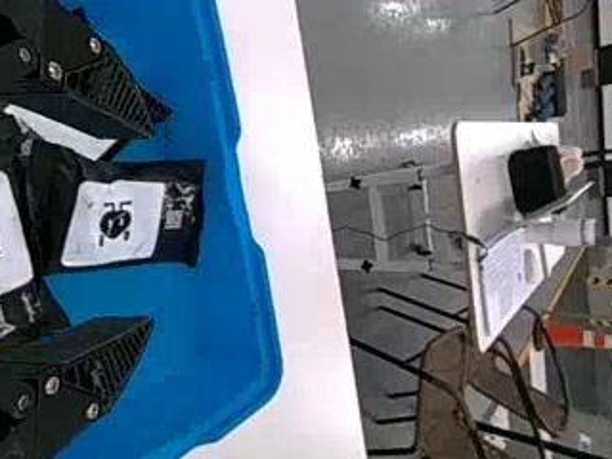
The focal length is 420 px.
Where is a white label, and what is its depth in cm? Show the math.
Pixel: (113, 234)
Edge pixels: (69, 224), (159, 224)
Apparent size = 159 - 69 = 90 px
Real size ≈ 6.1 cm
Distance from the camera = focal length · real size / apparent size = 420 · 6.1 / 90 = 28.5 cm
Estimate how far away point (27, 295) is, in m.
0.242
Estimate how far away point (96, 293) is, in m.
0.297
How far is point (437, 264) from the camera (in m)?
1.204
